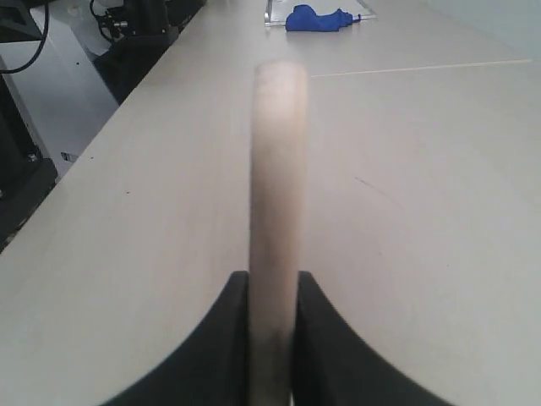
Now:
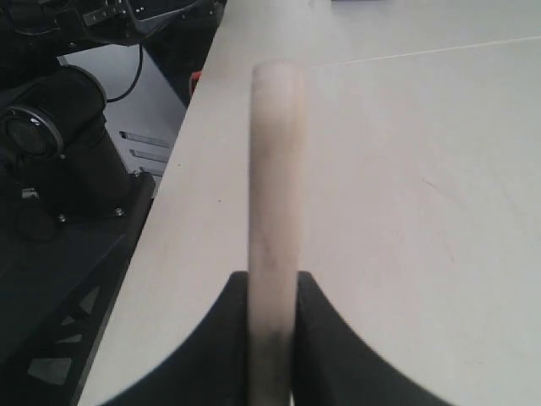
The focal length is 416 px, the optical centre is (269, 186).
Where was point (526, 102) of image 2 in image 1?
[468, 115]
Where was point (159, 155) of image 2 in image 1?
hidden
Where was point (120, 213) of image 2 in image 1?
[0, 195]
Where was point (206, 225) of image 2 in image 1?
[106, 215]
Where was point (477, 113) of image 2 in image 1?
[418, 122]
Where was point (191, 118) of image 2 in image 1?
[119, 117]
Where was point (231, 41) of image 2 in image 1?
[180, 56]
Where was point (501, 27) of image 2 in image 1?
[447, 56]
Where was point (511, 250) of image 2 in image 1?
[447, 247]
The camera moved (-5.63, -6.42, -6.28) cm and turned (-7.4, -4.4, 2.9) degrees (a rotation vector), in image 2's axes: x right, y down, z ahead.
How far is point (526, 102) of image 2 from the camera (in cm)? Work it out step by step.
In image 1: (468, 115)
Lens distortion: small
Corrected for the turn = (468, 115) rotated by (7.4, 4.4, -2.9) degrees = (511, 42)
Shift in y = 42 - 102 = -60 px
Pixels from centre = 42 - 186 = -144 px
Depth = (focal length · move down - pixels from centre · move ahead) / shift = (416 · (-6.42) - (-144) · (-6.28)) / (-60) = (-2670.72 - 904.32) / (-60) = -3575.04 / (-60) = 59.6 cm
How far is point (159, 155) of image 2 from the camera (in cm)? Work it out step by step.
In image 1: hidden, so can't triangulate
Depth ≈ 153.7 cm
